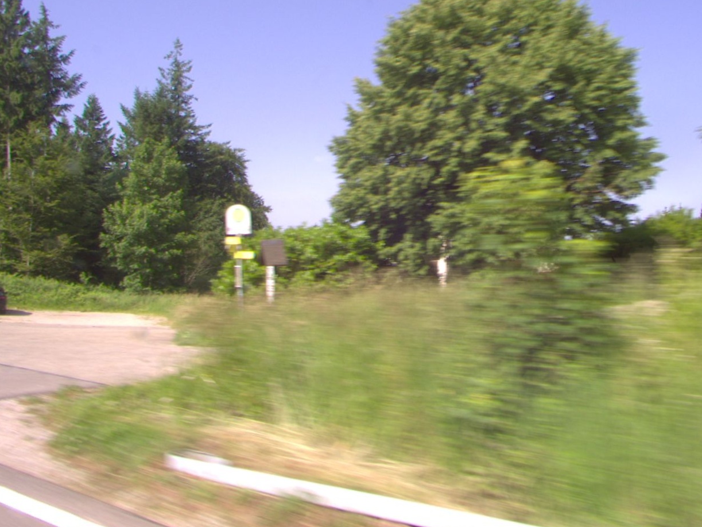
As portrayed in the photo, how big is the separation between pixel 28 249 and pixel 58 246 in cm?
217

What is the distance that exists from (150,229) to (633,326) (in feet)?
157

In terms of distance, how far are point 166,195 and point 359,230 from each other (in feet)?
125

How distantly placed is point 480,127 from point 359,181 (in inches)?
172

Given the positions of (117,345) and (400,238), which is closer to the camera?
(117,345)

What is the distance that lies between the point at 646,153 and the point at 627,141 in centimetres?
413

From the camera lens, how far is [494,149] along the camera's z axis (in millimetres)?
15722

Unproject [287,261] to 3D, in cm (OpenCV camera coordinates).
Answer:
(-168, -7, 1575)

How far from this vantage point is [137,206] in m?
49.6

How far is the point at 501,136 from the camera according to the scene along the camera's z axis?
1510 cm

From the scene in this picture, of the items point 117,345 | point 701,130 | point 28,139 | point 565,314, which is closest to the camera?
point 565,314

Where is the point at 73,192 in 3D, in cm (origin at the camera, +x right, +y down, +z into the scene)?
(-2753, -690, 6050)

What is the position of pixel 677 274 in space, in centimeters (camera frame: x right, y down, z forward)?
(287, 10, 465)

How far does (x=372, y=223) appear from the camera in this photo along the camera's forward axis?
17833mm

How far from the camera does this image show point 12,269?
164 ft

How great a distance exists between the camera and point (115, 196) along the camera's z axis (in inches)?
2352

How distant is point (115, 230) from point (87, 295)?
6230mm

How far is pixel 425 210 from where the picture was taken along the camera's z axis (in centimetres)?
1920

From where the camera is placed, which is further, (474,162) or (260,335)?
(474,162)

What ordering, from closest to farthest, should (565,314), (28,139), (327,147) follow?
(565,314), (327,147), (28,139)

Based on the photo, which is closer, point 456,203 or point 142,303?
point 456,203

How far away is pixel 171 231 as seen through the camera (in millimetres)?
52281

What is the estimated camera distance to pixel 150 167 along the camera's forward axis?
51876 mm
